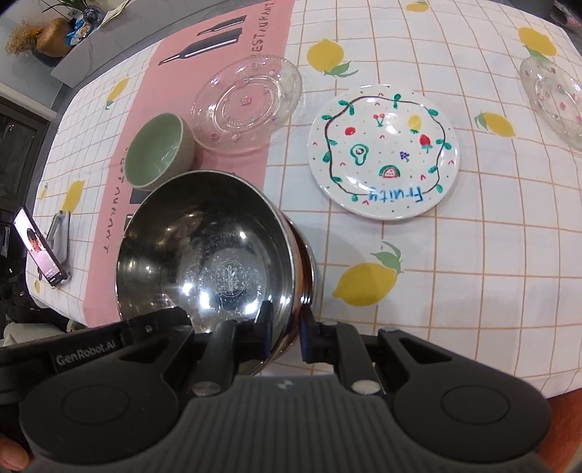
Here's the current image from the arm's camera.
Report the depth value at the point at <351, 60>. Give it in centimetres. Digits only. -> 26.9
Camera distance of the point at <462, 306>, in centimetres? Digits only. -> 19.9
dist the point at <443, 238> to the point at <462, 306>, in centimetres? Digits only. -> 6.4
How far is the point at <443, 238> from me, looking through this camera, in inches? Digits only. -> 8.4
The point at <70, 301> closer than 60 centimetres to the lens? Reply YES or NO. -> YES
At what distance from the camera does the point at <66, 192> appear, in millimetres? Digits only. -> 429
